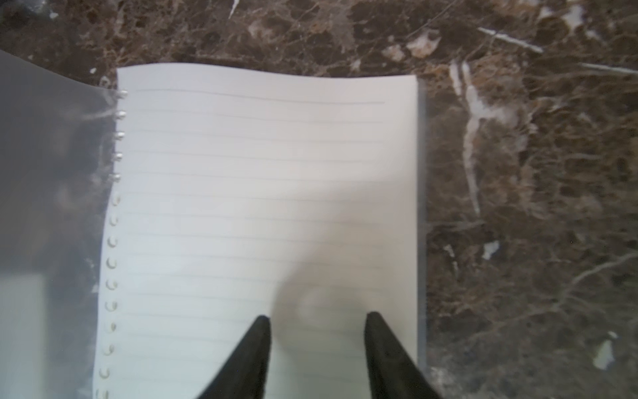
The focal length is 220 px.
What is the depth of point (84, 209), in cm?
13.2
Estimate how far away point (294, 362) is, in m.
0.099
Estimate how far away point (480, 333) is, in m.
0.096
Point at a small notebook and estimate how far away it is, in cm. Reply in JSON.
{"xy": [262, 209], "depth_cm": 10.5}
